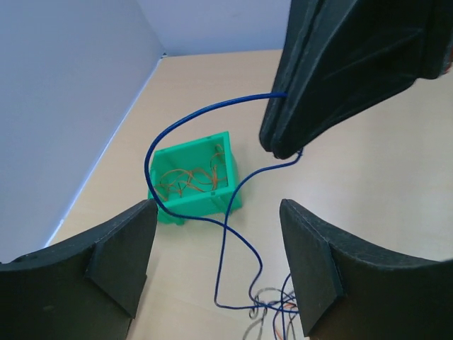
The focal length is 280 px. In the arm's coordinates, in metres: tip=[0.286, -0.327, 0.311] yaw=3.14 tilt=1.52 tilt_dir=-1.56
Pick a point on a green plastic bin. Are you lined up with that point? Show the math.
Green plastic bin: at (200, 154)
Spot straight below the gripper: (291, 307)
Error right in the image ≈ -0.122 m
Error up in the image ≈ 0.252 m
Image right, in the arm's axes = (cos(yaw), sin(yaw)) = (cos(3.14), sin(3.14)) = (-1.000, 0.002)
Image up, in the arm's axes = (-sin(yaw), cos(yaw)) = (-0.002, -1.000)
Move = error right * image right + error up * image up = -0.122 * (-1.000, 0.002) + 0.252 * (-0.002, -1.000) = (0.121, -0.252) m
Goal = tip + move = (0.286, -0.327) + (0.121, -0.252) = (0.407, -0.579) m
Length of the move = sqrt(0.121^2 + (-0.252)^2) = 0.280 m
Lined up (within 0.02 m)? 0.280 >= 0.02, so no
